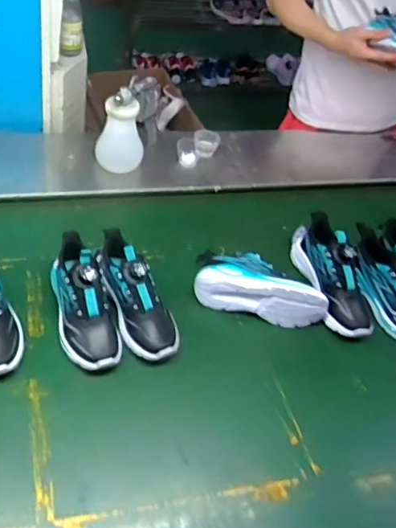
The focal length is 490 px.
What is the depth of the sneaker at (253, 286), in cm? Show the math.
Edges: (196, 273), (328, 306)
Real size parallel to the image plane ≈ 25.2 cm
Size in pixels = sqrt((328 - 196)^2 + (306 - 273)^2) = 136 px
Depth = focal length * real size / size in pixels = 490 * 25.2 / 136 = 90.8 cm
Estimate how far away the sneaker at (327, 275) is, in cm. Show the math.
Edges: (311, 215), (373, 331)
Real size parallel to the image plane ≈ 25.4 cm
Size in pixels = sqrt((373 - 311)^2 + (331 - 215)^2) = 132 px
Depth = focal length * real size / size in pixels = 490 * 25.4 / 132 = 94.3 cm
